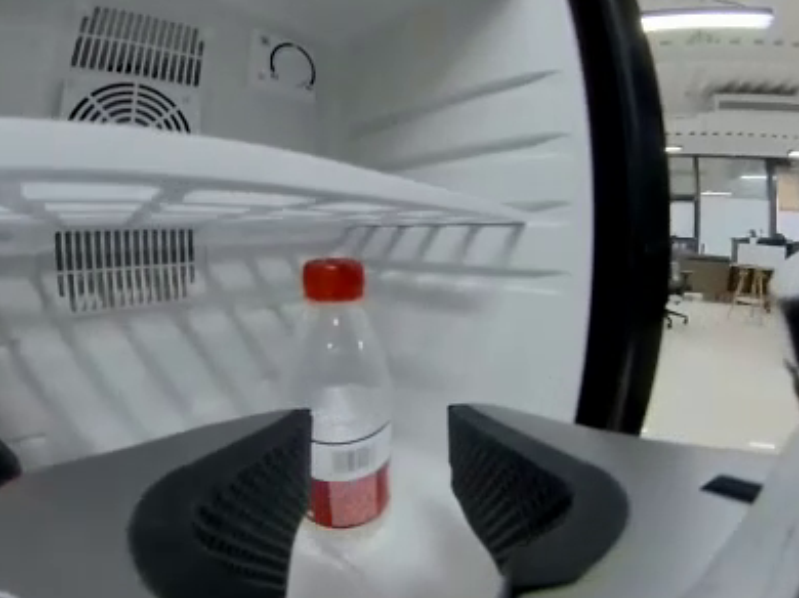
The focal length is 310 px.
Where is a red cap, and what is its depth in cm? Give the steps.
Position in the image: (328, 277)
Endpoints: (304, 280), (363, 280)
Span in the image = 363 - 304 = 59 px
Real span ~ 3.0 cm
Depth = focal length * real span / span in the image = 310 * 3.0 / 59 = 15.8 cm
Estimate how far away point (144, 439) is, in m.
0.164
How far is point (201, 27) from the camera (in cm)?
17.5
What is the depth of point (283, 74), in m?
0.230
